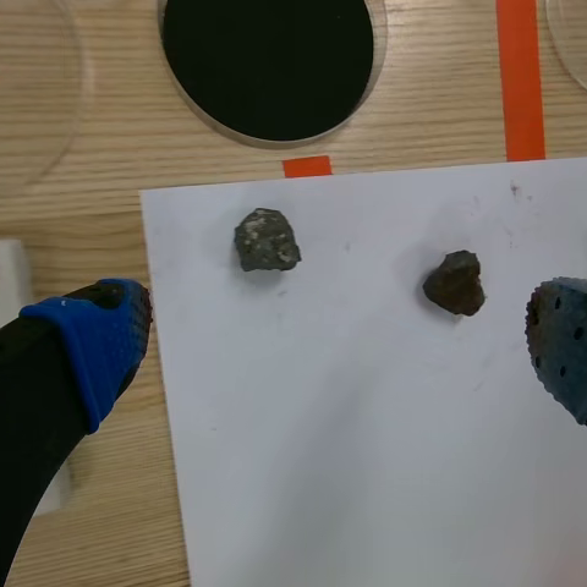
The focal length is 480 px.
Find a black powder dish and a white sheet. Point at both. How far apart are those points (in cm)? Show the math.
Black powder dish: at (279, 70), depth ≈ 19.1 cm
White sheet: at (372, 439), depth ≈ 21.0 cm
Gap across the image ≈ 15.8 cm
Depth gap = 21.0 - 19.1 = 1.9 cm
Straight-line distance = sqrt(gap across the image^2 + depth gap^2) = sqrt(15.8^2 + 1.9^2) = 15.9 cm
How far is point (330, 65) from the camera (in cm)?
19.4
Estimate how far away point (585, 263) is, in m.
0.226
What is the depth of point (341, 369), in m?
0.205
